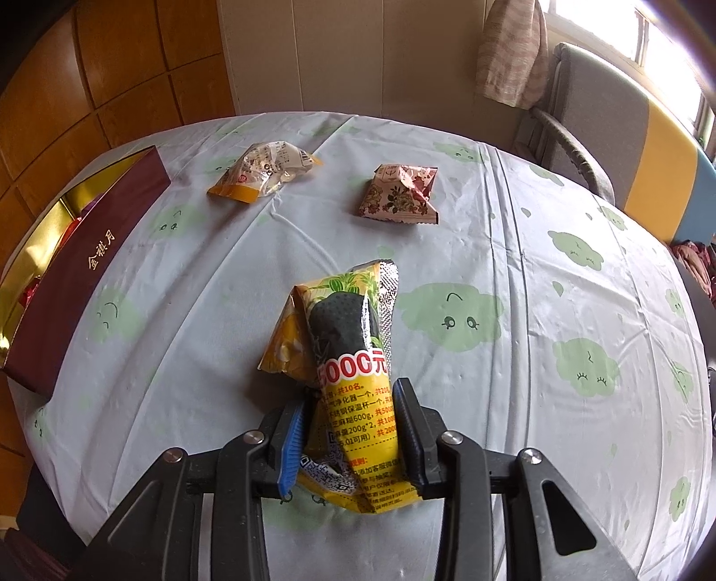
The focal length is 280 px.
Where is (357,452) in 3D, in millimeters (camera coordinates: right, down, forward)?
(2, 47, 83)

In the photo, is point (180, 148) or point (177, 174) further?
point (180, 148)

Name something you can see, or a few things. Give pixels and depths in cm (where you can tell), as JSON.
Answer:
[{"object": "clear-and-orange packet", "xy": [264, 172]}, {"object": "yellow snack packet", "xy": [354, 358], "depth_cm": 9.4}, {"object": "floral packet", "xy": [401, 192], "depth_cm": 17.2}, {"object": "chair", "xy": [595, 116]}]

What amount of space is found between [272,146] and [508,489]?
0.260 m

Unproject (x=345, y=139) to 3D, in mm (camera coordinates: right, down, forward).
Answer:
(-7, -193, 263)

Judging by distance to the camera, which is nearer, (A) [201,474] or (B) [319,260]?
(A) [201,474]

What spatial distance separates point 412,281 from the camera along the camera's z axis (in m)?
0.159

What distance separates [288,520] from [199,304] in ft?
0.419

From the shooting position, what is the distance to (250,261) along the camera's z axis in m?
0.165

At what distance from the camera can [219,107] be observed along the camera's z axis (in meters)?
0.991

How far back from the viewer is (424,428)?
79 millimetres

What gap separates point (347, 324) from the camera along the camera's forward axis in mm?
98

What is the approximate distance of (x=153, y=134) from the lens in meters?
0.407

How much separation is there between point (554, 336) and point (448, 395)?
0.287ft

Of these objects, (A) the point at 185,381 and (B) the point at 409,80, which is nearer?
(A) the point at 185,381

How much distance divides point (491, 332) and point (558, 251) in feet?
0.400

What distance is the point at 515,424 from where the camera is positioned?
0.112 meters

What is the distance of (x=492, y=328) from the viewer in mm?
143
